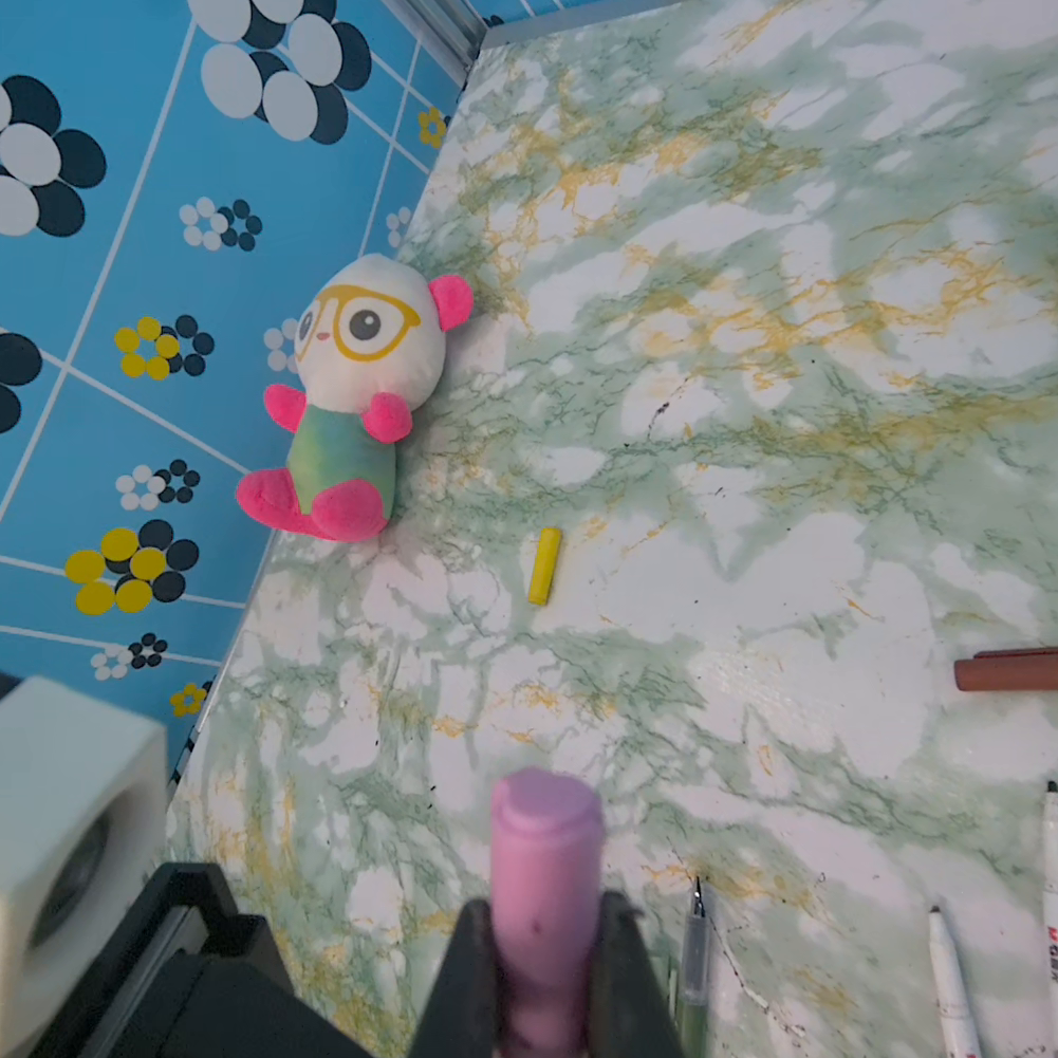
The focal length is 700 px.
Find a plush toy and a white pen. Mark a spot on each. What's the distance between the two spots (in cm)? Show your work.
Plush toy: at (371, 331), depth ≈ 46.7 cm
White pen: at (963, 1040), depth ≈ 23.4 cm
Offset in the image plane ≈ 37.5 cm
Depth offset = 46.7 − 23.4 = 23.3 cm
Total distance = √(offset in the image plane² + depth offset²) = √(37.5² + 23.3²) = 44.1 cm
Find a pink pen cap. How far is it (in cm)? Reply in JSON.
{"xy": [548, 806], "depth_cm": 7.9}
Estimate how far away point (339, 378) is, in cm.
47.0
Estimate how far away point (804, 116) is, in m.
0.377
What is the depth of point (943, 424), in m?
0.295
